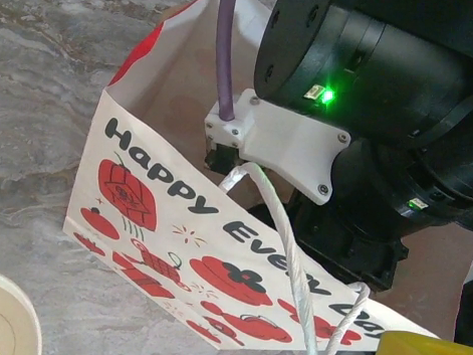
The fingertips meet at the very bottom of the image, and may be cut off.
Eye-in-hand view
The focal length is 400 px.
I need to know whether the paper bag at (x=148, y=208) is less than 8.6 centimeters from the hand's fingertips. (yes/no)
no
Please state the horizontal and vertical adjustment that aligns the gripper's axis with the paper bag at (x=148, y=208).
left 2.3 centimeters, down 3.4 centimeters
